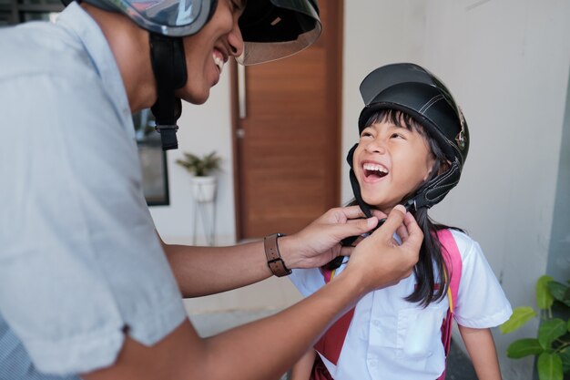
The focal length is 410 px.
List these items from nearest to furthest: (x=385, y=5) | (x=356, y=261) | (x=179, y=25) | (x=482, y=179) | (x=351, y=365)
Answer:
(x=179, y=25), (x=356, y=261), (x=351, y=365), (x=482, y=179), (x=385, y=5)

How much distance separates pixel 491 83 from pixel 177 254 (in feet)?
6.22

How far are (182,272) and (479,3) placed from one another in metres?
2.18

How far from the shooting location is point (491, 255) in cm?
225

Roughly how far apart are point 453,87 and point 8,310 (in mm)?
2639

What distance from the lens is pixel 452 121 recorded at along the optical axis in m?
1.22

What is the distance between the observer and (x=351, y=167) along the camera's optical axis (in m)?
1.32

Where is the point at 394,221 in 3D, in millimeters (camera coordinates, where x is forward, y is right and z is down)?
(1007, 267, 77)

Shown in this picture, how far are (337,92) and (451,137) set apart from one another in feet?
10.2

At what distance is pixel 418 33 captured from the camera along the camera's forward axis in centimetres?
326

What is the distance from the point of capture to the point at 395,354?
1171 millimetres

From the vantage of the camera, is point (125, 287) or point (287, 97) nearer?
point (125, 287)

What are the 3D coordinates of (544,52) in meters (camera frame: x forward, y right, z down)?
(1.80, 1.13, -0.60)

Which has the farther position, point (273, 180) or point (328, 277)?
point (273, 180)

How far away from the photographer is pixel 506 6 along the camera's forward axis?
2064mm

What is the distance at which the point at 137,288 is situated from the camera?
57 cm

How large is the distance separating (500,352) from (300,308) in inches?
75.1

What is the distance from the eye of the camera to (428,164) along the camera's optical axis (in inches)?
49.4

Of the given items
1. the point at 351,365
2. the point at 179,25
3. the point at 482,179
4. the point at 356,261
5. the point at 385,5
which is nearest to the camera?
the point at 179,25

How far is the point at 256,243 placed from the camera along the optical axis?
50.6 inches

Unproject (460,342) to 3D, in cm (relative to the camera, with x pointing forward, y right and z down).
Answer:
(255, 108, 94)

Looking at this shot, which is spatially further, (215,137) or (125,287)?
(215,137)

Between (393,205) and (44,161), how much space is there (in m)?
1.00
